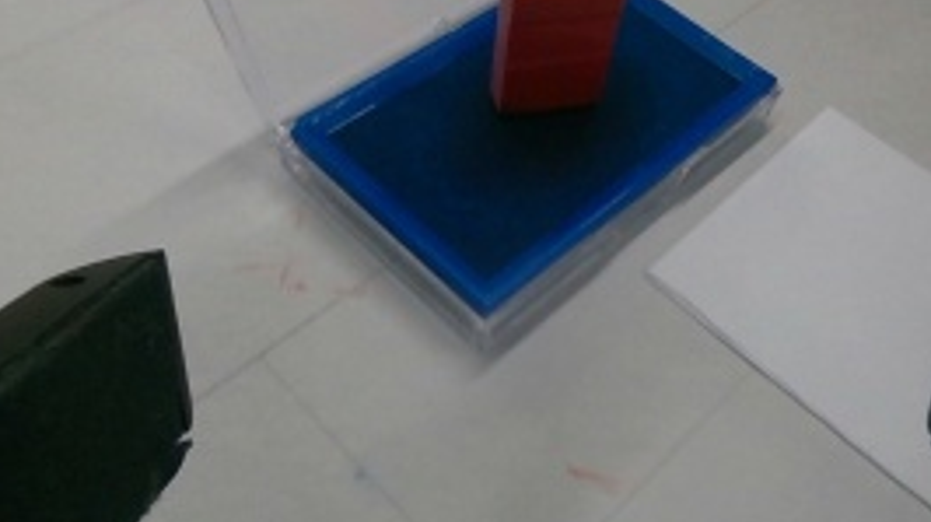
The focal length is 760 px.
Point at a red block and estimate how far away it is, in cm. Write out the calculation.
Location: (561, 36)
Opposite edges: (495, 35), (614, 35)
Apparent span = 614 - 495 = 119 px
True span ≈ 3.4 cm
Depth = focal length × true span / apparent span = 760 × 3.4 / 119 = 21.7 cm
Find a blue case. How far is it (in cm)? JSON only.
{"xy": [537, 166], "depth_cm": 22.2}
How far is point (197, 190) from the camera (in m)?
0.225
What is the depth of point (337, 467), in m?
0.187
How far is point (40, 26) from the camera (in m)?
0.251
